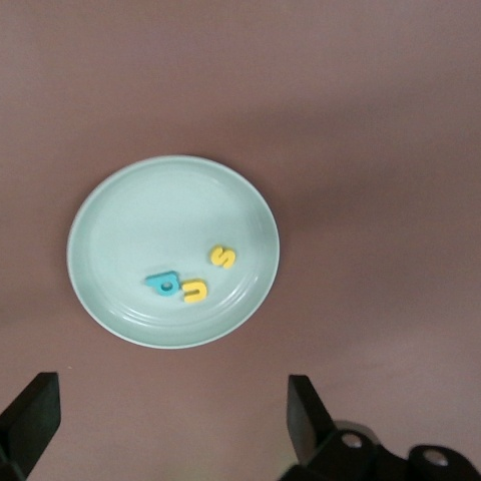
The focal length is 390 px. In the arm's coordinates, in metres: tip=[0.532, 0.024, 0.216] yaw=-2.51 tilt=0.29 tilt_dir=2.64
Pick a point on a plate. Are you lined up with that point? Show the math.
Plate: pixel (147, 230)
Going straight down, the gripper lands at: (159, 219)
Gap right in the image: about -0.012 m
Gap up in the image: about -0.011 m
Image right, in the arm's axes = (cos(yaw), sin(yaw)) = (cos(-2.51), sin(-2.51)) = (-0.807, -0.590)
Image up, in the arm's axes = (-sin(yaw), cos(yaw)) = (0.590, -0.807)
Move = gap right * image right + gap up * image up = -0.012 * (-0.807, -0.590) + (-0.011) * (0.590, -0.807) = (0.003, 0.016) m
New position = tip + move = (0.532, 0.024) + (0.003, 0.016) = (0.535, 0.040) m
Distance to move = sqrt(0.003^2 + 0.016^2) = 0.016 m
Lined up (within 0.02 m)? 0.016 < 0.02, so yes
